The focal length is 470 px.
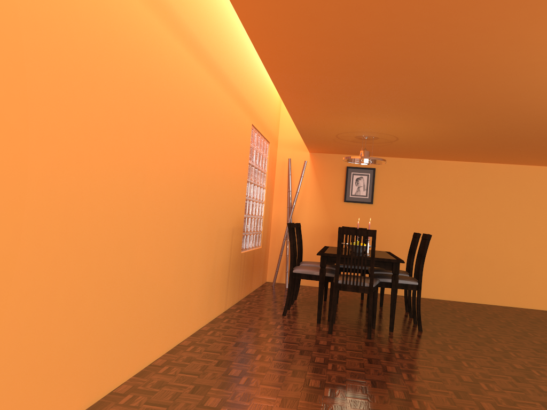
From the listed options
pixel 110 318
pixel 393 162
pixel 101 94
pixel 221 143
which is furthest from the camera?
pixel 393 162

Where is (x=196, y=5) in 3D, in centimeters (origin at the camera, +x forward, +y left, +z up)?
(279, 45, 118)

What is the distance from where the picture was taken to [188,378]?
235cm

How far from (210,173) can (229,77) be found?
0.83 m

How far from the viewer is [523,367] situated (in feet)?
9.97

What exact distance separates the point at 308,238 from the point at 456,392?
12.2 feet

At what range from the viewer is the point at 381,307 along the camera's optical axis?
4.90 metres

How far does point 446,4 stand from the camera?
1.85 metres

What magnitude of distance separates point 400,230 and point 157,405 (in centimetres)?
447

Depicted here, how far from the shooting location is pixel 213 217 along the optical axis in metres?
3.48

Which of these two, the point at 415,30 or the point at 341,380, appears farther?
the point at 341,380

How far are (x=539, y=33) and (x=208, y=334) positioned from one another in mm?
2564

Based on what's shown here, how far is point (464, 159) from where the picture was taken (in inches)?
224

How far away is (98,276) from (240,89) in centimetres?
248

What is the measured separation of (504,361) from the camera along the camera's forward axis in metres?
3.15

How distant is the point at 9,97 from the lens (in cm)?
135

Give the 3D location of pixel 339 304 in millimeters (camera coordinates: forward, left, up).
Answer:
(4856, -676, -1021)

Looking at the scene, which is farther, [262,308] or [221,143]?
[262,308]

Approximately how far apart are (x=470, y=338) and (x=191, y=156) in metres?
2.63

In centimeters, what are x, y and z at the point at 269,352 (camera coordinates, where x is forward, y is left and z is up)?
(292, 2, -91)

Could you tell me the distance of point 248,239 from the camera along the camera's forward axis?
486cm

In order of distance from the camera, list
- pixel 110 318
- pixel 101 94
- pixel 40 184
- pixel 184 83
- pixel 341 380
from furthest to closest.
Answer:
1. pixel 184 83
2. pixel 341 380
3. pixel 110 318
4. pixel 101 94
5. pixel 40 184

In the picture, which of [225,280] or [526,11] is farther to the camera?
[225,280]
